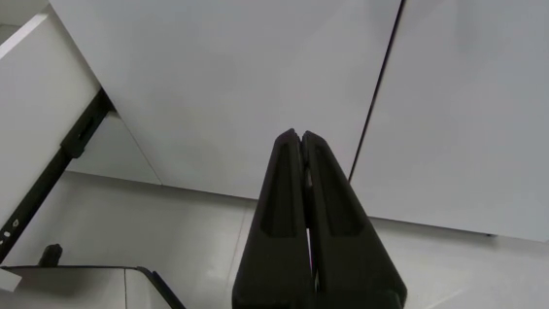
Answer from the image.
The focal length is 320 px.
How far does the spot at [246, 39] sit from the doors @ [241, 72]?
Options: 0.05 m | 0.03 m | 0.10 m
-> 0.05 m
How much distance separates the camera from the doors @ [241, 72]?
Options: 0.41 m | 0.05 m | 0.09 m | 0.20 m
-> 0.41 m
How far is the spot at [360, 19] from where the picture was taken?
Options: 0.52 m | 0.32 m
-> 0.32 m
how far between the spot at [167, 225] and the spot at [132, 6]
Options: 0.32 m | 0.54 m | 0.19 m
-> 0.54 m
